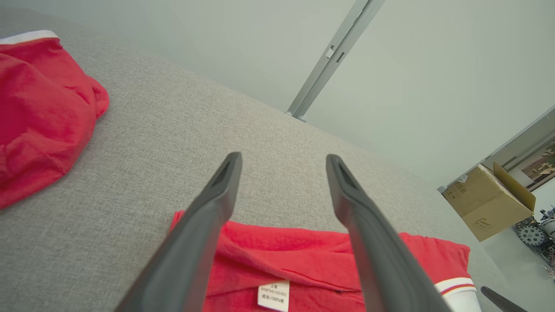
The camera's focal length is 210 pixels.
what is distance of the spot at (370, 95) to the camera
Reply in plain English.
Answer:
From the lens, the spot at (370, 95) is about 733 mm away.
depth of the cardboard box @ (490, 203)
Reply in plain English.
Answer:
The camera depth at the cardboard box @ (490, 203) is 934 mm.
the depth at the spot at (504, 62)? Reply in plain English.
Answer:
The range from the camera to the spot at (504, 62) is 677 mm.
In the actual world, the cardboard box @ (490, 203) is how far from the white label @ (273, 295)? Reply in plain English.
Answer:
Straight-line distance, the cardboard box @ (490, 203) to the white label @ (273, 295): 1261 mm.
